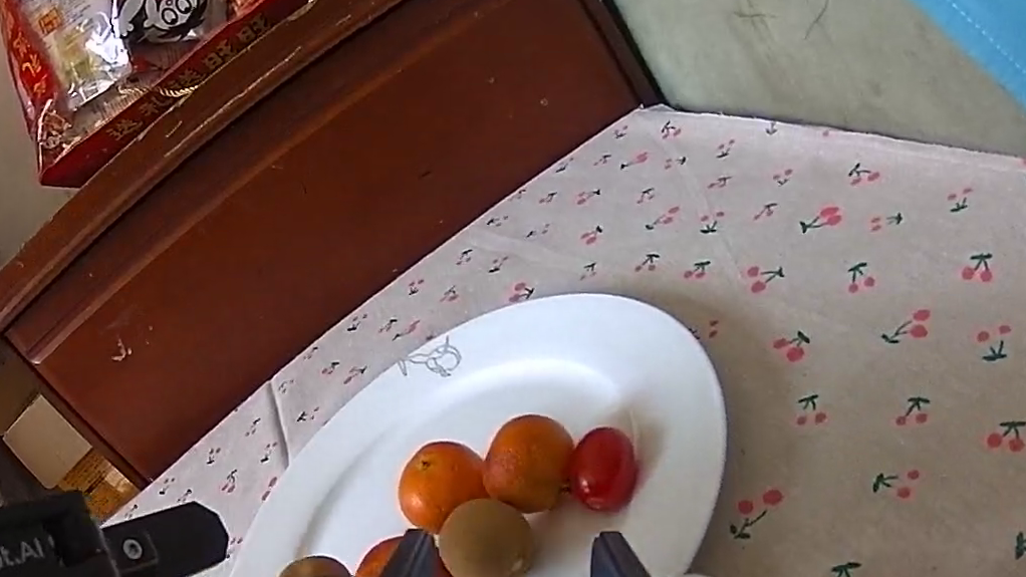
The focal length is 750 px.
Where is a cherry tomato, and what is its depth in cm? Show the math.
Pixel: (603, 466)
Edge pixels: (591, 509), (618, 429)
Size in pixels = sqrt((618 - 591)**2 + (509 - 429)**2) = 84 px
Physical size ~ 2.5 cm
Distance from the camera = focal length * physical size / size in pixels = 750 * 2.5 / 84 = 22.3 cm
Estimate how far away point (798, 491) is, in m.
0.193
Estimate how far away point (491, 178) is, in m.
0.460
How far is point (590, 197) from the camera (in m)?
0.396
